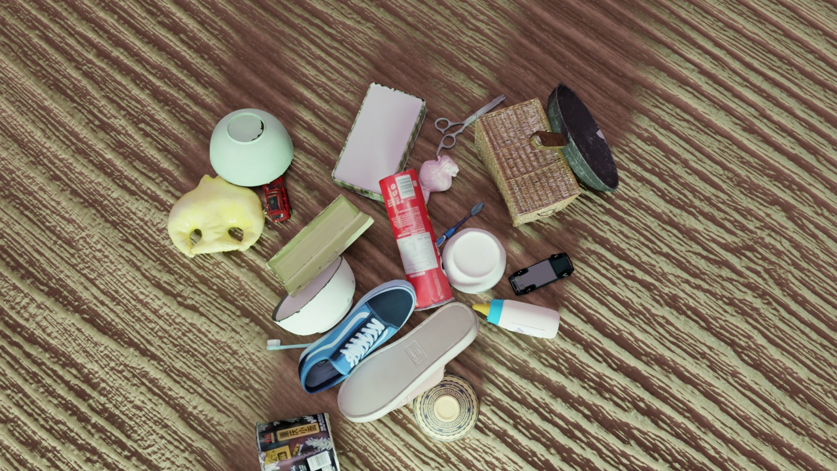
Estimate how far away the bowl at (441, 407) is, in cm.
98.4
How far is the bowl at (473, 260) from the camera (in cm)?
103.5
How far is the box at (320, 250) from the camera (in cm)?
103.4
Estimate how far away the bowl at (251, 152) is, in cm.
107.0
